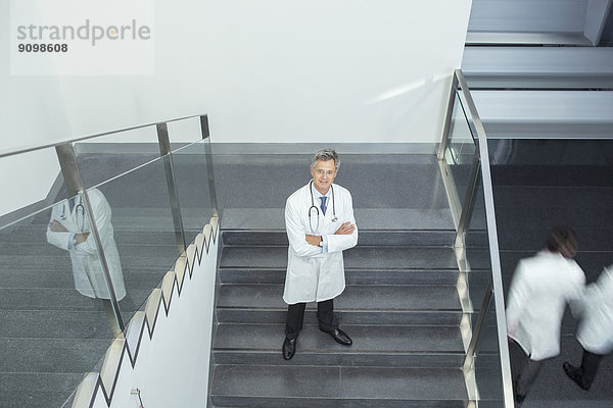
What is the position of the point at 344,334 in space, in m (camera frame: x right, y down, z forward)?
(0.32, 1.08, 3.85)

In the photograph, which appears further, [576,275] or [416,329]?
[416,329]

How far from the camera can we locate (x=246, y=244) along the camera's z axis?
4.22 metres

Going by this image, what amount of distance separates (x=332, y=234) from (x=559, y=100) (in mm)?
3292

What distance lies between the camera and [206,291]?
3.73 m

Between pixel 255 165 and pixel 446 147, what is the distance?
206 cm

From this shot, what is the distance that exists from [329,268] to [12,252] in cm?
215

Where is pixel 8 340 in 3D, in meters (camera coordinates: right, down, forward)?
(-1.04, 0.48, 1.62)

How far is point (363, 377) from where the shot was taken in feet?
12.5

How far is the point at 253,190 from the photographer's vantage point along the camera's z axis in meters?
4.68

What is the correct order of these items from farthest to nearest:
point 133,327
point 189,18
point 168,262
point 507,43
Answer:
point 507,43, point 189,18, point 168,262, point 133,327

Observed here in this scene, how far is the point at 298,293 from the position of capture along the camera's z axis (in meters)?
3.45

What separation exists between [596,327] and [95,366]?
297cm

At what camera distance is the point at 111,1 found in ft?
14.2

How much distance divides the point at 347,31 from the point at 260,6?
34.2 inches

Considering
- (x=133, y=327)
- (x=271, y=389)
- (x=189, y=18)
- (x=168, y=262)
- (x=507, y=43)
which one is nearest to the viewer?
(x=133, y=327)

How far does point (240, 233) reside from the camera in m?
4.14

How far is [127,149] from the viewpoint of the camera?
5.29 meters

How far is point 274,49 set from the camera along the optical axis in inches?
182

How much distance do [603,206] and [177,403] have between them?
4.51 m

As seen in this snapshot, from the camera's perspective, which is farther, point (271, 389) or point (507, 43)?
point (507, 43)

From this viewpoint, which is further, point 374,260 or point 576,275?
point 374,260

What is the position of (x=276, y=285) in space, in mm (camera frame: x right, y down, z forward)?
(-267, 719, 4113)
